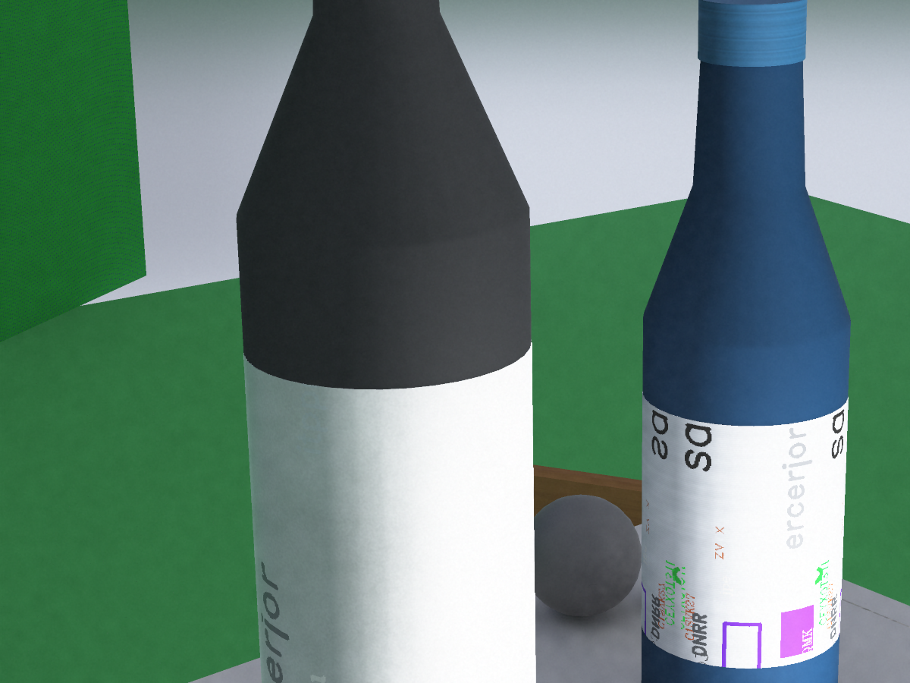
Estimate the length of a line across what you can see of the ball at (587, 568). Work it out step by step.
Physical size ≈ 4.2 cm
Edges: (587, 495), (587, 615)
Size in pixels = 615 - 495 = 120 px
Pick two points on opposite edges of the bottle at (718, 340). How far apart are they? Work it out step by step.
Physical size ≈ 5.9 cm
Edges: (643, 340), (849, 342)
Size in pixels = sqrt((849 - 643)^2 + (342 - 340)^2) = 206 px
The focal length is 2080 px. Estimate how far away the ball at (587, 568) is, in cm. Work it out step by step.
Distance = focal length * physical size / size in pixels = 2080 * 4.2 / 120 = 72.8 cm
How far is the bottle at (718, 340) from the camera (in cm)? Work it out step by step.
Distance = focal length * physical size / size in pixels = 2080 * 5.9 / 206 = 59.6 cm
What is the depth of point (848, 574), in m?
3.93
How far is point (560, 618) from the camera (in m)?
0.74
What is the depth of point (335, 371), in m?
0.51
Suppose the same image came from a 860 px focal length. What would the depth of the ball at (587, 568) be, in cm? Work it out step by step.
Distance = focal length * physical size / size in pixels = 860 * 4.2 / 120 = 30.1 cm
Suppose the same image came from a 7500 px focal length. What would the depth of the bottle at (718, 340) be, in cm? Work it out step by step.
Distance = focal length * physical size / size in pixels = 7500 * 5.9 / 206 = 214.8 cm
